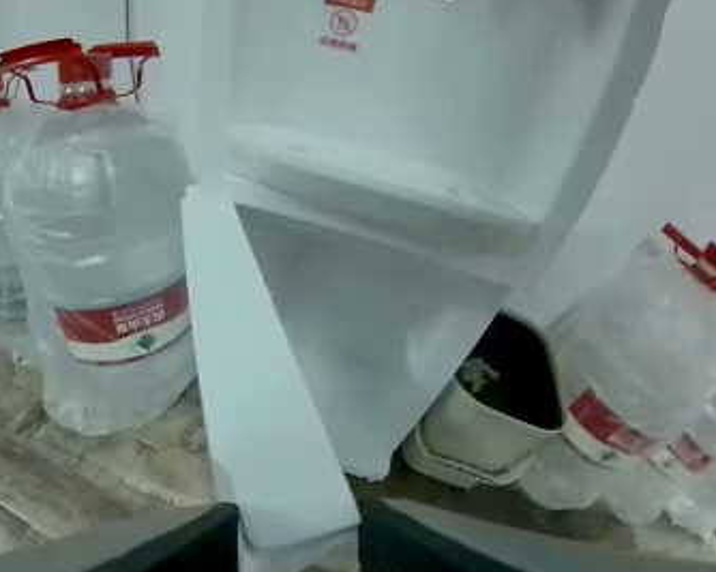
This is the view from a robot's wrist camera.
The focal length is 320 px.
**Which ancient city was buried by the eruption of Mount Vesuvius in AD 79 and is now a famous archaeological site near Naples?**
Pompeii

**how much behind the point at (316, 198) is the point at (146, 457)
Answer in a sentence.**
The depth gap between the point at (316, 198) and the farther point at (146, 457) is 5.7 in.

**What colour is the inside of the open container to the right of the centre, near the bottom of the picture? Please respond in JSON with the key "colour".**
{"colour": "black"}

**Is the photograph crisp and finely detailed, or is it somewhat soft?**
The photograph is somewhat soft, with little fine detail.

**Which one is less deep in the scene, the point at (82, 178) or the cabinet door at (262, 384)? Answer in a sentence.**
Of the two, the point at (82, 178) and the cabinet door at (262, 384), the one nearest the camera is the cabinet door at (262, 384).

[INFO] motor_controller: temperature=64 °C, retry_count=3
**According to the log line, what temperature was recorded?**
64 °C

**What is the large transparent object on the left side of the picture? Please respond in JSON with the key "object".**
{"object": "plastic water bottle"}

